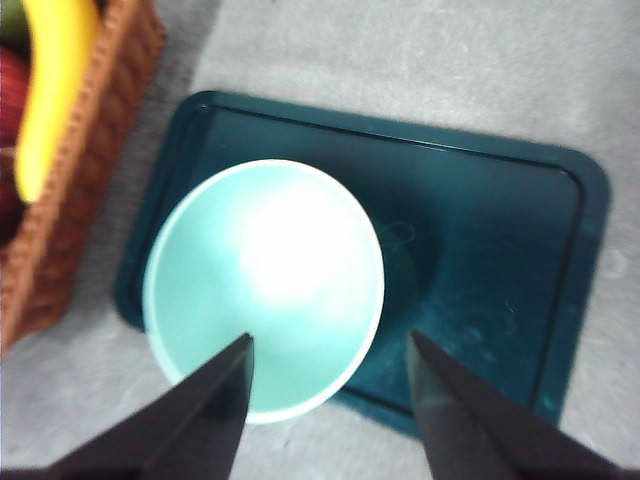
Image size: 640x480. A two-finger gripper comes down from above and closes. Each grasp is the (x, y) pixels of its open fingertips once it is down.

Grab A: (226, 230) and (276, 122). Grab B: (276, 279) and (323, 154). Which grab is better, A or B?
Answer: B

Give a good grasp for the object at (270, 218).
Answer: [[285, 277], [314, 159]]

